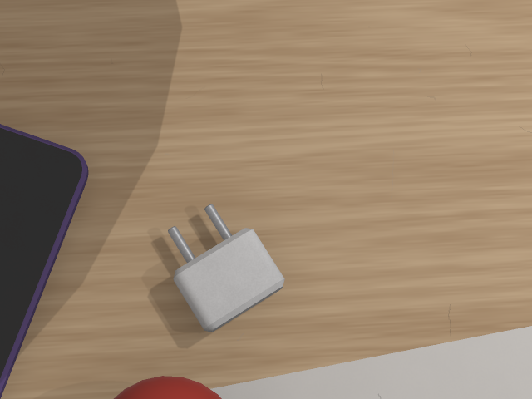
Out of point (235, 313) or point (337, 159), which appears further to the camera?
point (337, 159)

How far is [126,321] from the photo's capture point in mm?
426

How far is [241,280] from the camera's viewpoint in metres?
0.415

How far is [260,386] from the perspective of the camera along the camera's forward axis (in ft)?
1.388

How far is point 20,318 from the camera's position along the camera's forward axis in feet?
1.361

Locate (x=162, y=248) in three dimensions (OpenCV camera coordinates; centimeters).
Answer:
(-4.6, 2.2, 43.4)

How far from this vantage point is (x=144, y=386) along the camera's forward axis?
379 millimetres

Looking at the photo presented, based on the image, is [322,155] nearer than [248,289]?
No

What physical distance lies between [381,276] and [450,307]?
3.4cm

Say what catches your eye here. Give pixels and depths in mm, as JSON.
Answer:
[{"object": "plug", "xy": [225, 275], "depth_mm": 415}]

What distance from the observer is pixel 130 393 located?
14.88 inches

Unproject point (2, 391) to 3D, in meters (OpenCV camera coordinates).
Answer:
(-0.113, 0.082, 0.413)

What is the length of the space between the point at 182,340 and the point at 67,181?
8.7 centimetres

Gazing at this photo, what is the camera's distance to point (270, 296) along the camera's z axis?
43.2cm

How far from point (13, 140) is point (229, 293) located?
11.9cm

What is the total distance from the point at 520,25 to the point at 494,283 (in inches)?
5.00

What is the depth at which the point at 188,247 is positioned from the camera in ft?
1.393
